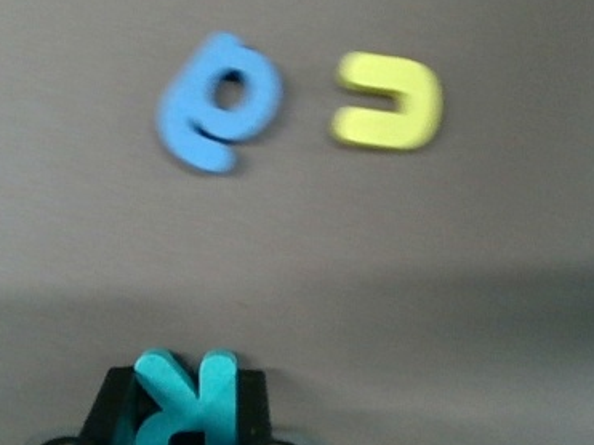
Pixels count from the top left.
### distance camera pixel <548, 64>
17.5 cm

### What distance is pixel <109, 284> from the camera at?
15.7 cm

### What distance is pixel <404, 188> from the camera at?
16.9 cm

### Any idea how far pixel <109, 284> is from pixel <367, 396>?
7.3 cm

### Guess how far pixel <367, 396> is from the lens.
16.6 cm

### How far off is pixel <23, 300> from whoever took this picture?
15.4 cm

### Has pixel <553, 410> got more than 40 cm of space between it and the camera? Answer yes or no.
no

